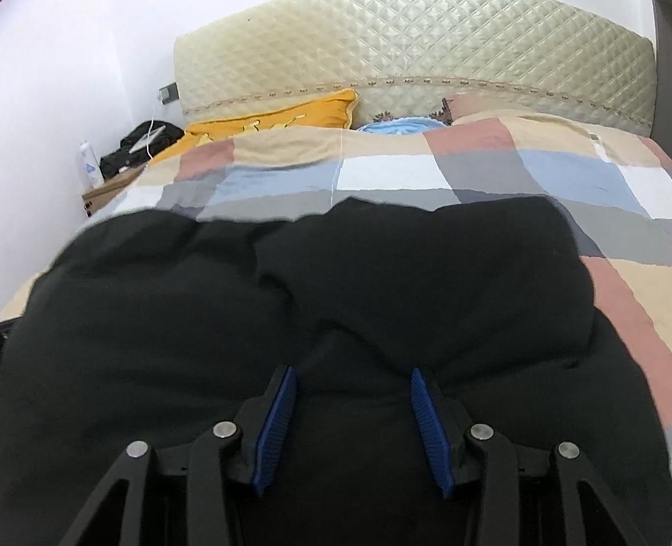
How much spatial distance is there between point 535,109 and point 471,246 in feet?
2.982

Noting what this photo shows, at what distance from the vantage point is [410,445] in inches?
3.65

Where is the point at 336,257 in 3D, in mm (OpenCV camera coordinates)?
(0, -7, 138)

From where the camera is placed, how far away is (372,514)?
7.5 cm

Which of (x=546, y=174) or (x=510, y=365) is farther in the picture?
(x=546, y=174)

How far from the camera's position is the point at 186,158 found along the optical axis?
709 millimetres

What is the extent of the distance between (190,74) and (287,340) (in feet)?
3.976

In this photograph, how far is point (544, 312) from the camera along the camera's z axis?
0.108 meters

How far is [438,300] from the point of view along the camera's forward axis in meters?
0.125

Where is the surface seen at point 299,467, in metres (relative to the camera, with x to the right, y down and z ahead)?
(-0.013, 0.066, 0.089)

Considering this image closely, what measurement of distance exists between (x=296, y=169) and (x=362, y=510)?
0.599 metres

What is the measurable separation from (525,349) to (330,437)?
87mm

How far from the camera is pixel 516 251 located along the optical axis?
0.398 ft

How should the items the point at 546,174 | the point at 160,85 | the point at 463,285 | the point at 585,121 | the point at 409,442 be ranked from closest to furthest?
the point at 409,442 → the point at 463,285 → the point at 546,174 → the point at 585,121 → the point at 160,85

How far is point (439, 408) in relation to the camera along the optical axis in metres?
0.085

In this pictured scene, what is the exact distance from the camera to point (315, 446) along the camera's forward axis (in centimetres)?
9.7

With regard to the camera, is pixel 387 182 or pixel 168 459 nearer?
pixel 168 459

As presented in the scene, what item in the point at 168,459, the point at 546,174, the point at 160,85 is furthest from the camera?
the point at 160,85

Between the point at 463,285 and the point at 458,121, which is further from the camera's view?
the point at 458,121

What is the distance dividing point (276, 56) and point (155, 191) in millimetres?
574

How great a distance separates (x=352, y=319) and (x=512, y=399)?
76 millimetres

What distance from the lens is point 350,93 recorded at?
797 mm

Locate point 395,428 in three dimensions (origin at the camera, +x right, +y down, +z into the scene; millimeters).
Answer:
(21, 57, 100)
